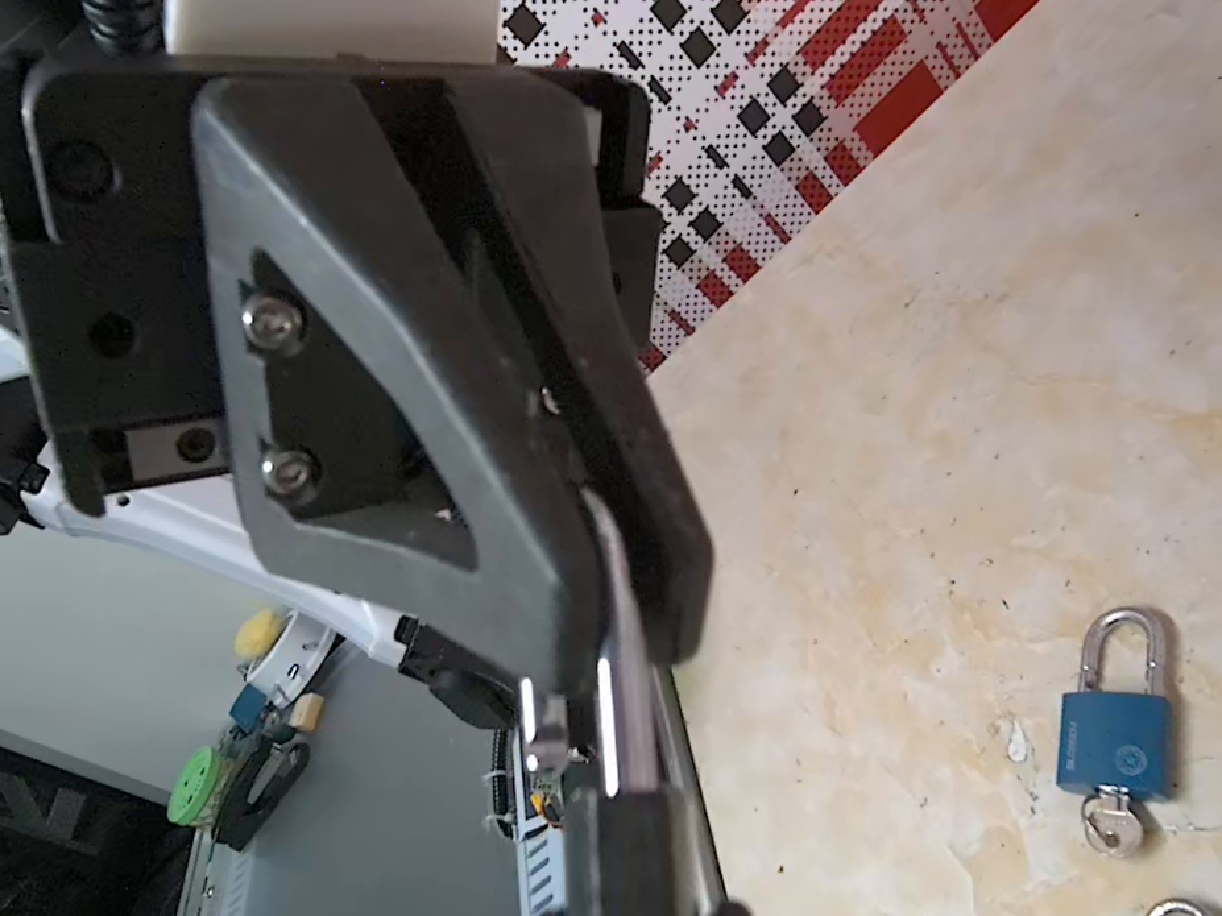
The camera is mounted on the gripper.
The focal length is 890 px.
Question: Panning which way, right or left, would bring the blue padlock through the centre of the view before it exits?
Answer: Right

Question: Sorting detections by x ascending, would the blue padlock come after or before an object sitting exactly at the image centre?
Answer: After

